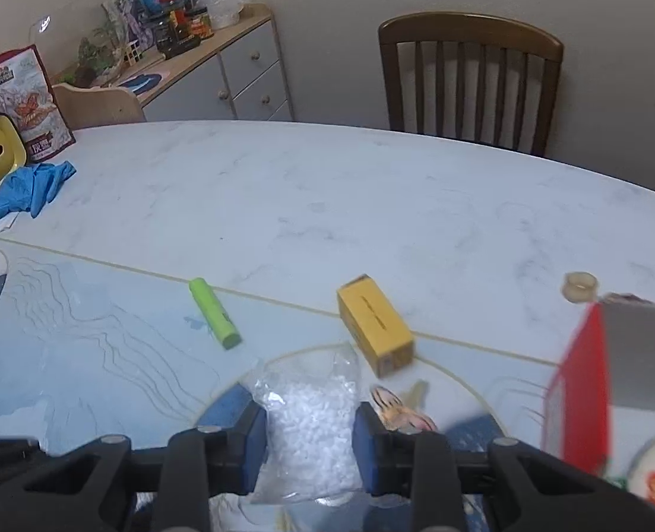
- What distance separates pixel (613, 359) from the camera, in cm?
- Roughly 23.7 cm from the viewpoint.
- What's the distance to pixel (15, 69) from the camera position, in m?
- It's roughly 0.587 m from the lens.
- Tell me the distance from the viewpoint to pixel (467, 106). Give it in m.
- Roughly 1.089 m from the viewpoint.
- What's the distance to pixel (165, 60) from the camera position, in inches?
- I'd say 36.1 in.
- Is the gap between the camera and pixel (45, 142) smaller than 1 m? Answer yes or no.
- yes
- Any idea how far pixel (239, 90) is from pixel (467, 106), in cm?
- Straight line: 59.2 cm.
